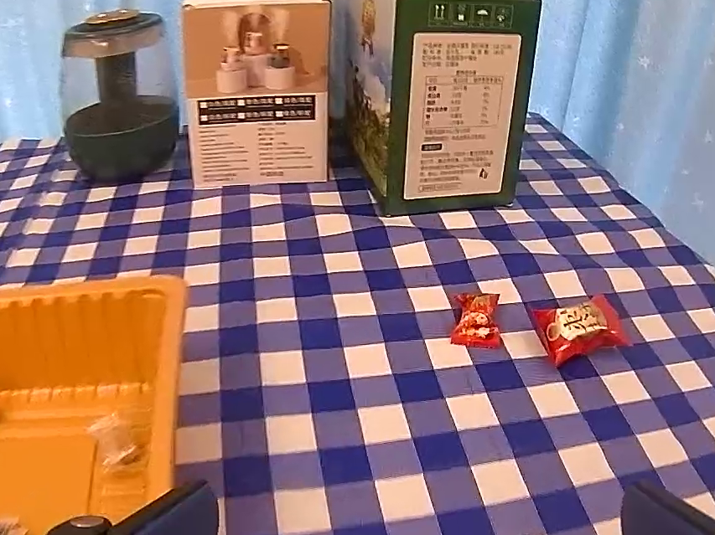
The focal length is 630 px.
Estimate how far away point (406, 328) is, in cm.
43.5
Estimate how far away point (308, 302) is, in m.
0.445
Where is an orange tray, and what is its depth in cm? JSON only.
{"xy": [44, 306], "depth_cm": 33.3}
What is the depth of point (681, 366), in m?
0.430
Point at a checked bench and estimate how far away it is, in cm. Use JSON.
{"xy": [354, 440], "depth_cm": 35.9}
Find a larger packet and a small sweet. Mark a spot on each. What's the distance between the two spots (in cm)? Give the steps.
Larger packet: at (578, 331), depth ≈ 41.3 cm
Small sweet: at (476, 321), depth ≈ 43.0 cm
Gap across the image ≈ 6.9 cm
Depth gap = 43.0 - 41.3 = 1.7 cm
Straight-line distance = √(gap across the image² + depth gap²) = √(6.9² + 1.7²) = 7.1 cm
